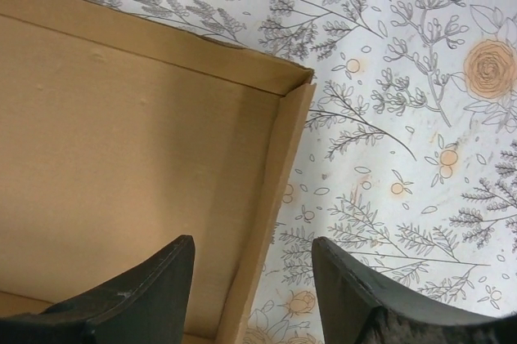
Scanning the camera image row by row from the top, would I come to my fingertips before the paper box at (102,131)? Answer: No.
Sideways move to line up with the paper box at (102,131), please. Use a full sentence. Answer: The sideways correction needed to align the end effector with the paper box at (102,131) is 100 millimetres left.
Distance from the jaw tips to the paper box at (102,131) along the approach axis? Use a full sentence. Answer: To be level with the paper box at (102,131), the gripper must still advance 102 millimetres.
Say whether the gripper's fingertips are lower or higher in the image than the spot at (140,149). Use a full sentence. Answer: In the image, the gripper's fingertips appear lower than the spot at (140,149).
